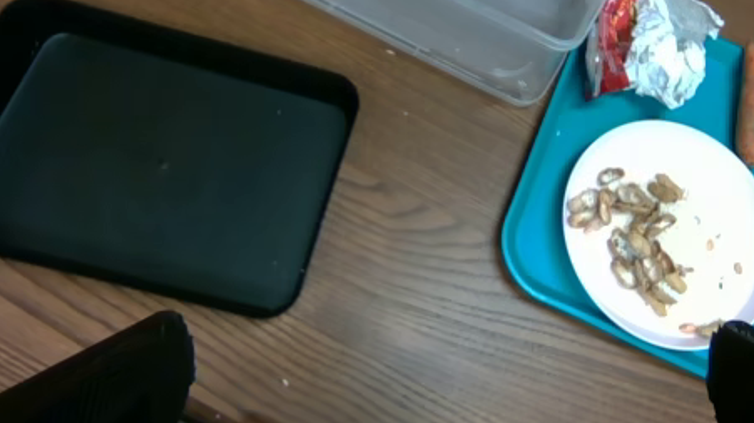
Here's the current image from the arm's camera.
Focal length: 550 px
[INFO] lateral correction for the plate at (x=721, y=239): Right.
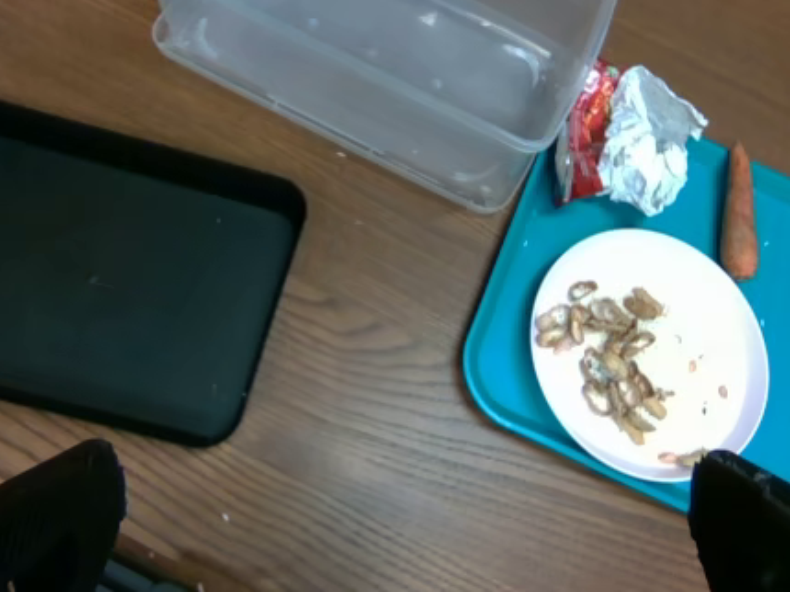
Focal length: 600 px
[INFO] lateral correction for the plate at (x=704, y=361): Right.
